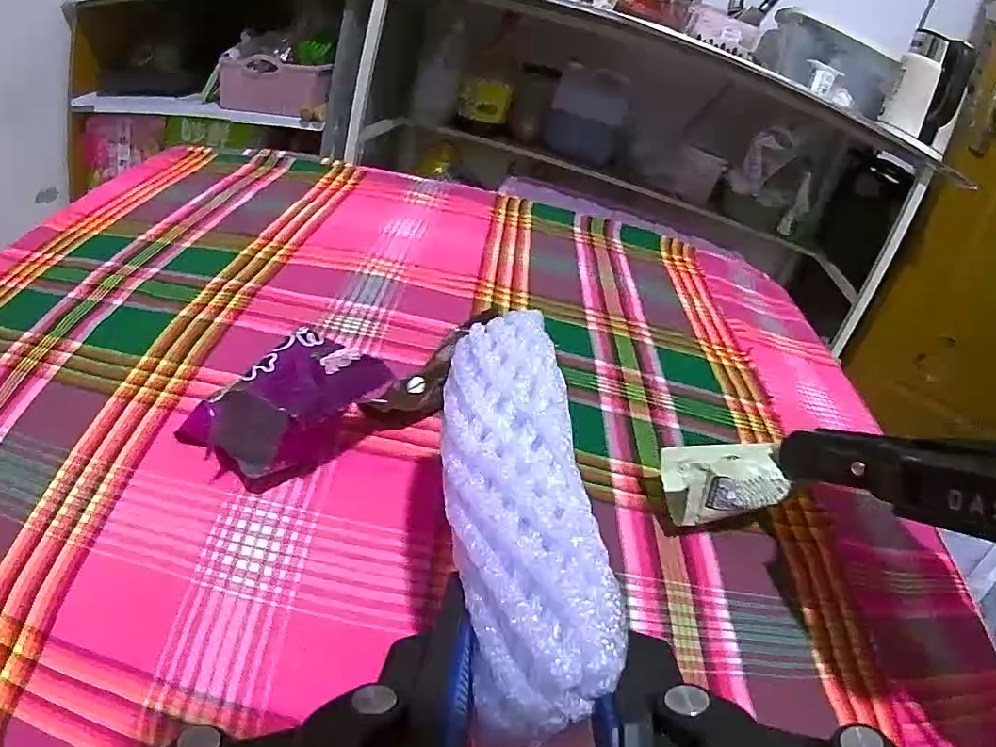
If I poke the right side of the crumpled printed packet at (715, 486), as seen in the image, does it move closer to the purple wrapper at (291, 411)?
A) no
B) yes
B) yes
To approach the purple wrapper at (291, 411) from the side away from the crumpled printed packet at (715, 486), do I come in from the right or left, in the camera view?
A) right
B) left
B) left
